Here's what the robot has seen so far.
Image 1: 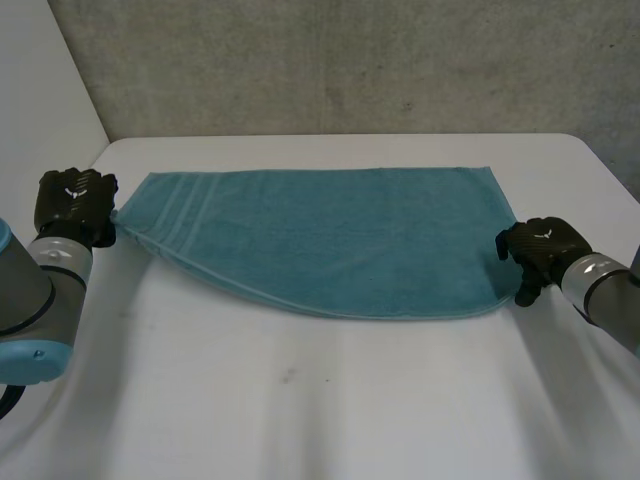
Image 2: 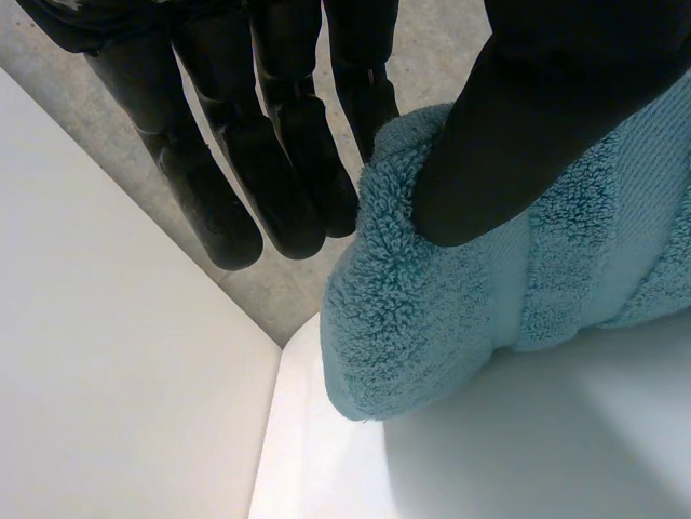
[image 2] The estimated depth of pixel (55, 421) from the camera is 29 centimeters.
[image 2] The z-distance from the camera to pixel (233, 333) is 57 centimeters.
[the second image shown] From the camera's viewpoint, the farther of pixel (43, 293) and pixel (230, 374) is pixel (230, 374).
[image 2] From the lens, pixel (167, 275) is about 54 centimeters away.
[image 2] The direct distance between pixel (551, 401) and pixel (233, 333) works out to 44 centimeters.
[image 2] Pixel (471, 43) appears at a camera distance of 58 centimeters.
